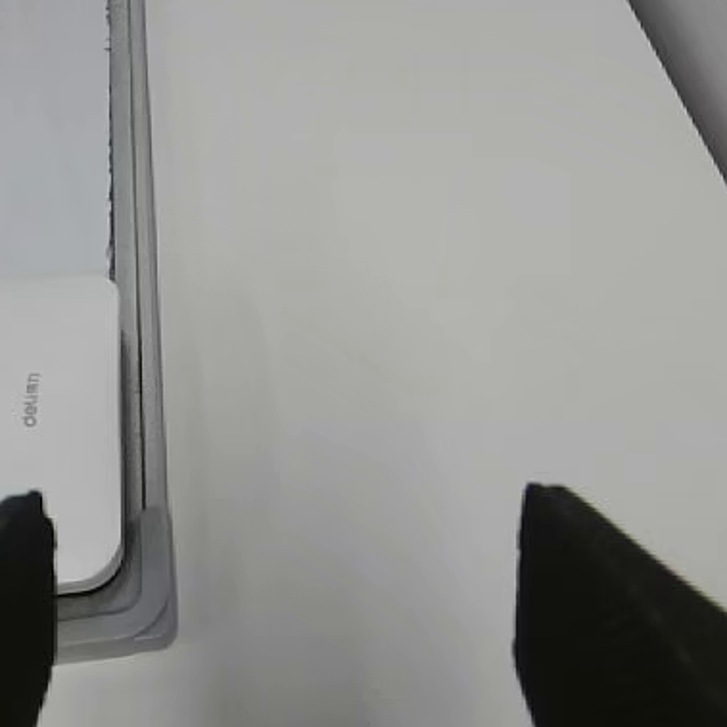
**Question:** Is the eraser further left than the gripper is? (yes/no)
**Answer:** Yes.

**Question:** How far forward must the end effector still travel before its fingertips draw even with the eraser in cm?
**Answer:** The eraser: 19.3 cm.

